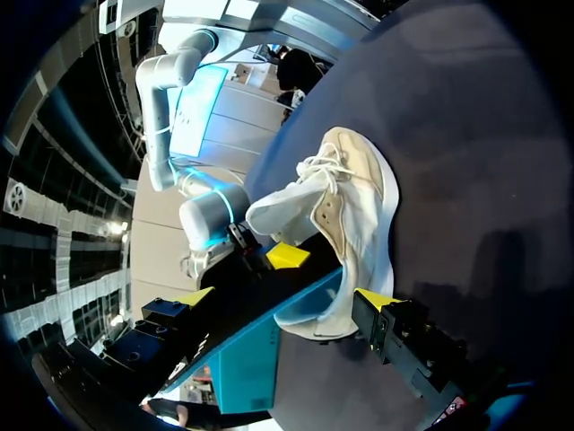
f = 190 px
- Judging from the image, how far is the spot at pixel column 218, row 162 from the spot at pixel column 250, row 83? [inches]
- Close to 65.8 in.
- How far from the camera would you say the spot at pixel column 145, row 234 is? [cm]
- 182.8 cm or so.
